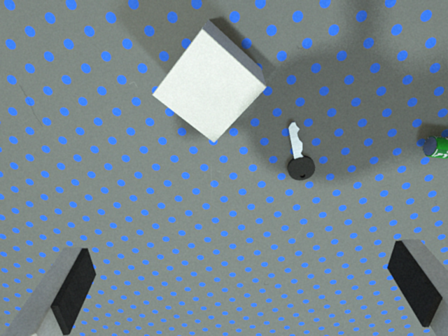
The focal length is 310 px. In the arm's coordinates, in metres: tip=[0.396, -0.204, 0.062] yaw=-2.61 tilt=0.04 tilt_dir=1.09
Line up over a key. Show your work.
Key: pixel (299, 160)
Where the gripper would land: (237, 116)
Error right in the image ≈ 0.044 m
Error up in the image ≈ -0.033 m
Image right, in the arm's axes = (cos(yaw), sin(yaw)) = (cos(-2.61), sin(-2.61)) = (-0.862, -0.507)
Image up, in the arm's axes = (-sin(yaw), cos(yaw)) = (0.507, -0.862)
Move = error right × image right + error up × image up = 0.044 × (-0.862, -0.507) + (-0.033) × (0.507, -0.862) = (-0.055, 0.006) m
New position = tip + move = (0.396, -0.204) + (-0.055, 0.006) = (0.341, -0.198) m
Distance to move = √((-0.055)² + 0.006²) = 0.055 m
Lined up before the move (within 0.02 m)? 0.055 ≥ 0.02, so no
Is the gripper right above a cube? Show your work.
Cube: pixel (211, 83)
Where the gripper would land: (237, 116)
Error right in the image ≈ -0.014 m
Error up in the image ≈ 0.036 m
Image right, in the arm's axes = (cos(yaw), sin(yaw)) = (cos(-2.61), sin(-2.61)) = (-0.862, -0.507)
Image up, in the arm's axes = (-sin(yaw), cos(yaw)) = (0.507, -0.862)
Move = error right × image right + error up × image up = -0.014 × (-0.862, -0.507) + 0.036 × (0.507, -0.862) = (0.030, -0.024) m
New position = tip + move = (0.396, -0.204) + (0.030, -0.024) = (0.426, -0.228) m
Distance to move = √(0.030² + (-0.024)²) = 0.038 m
Lined up (within 0.02 m)? 0.038 ≥ 0.02, so no
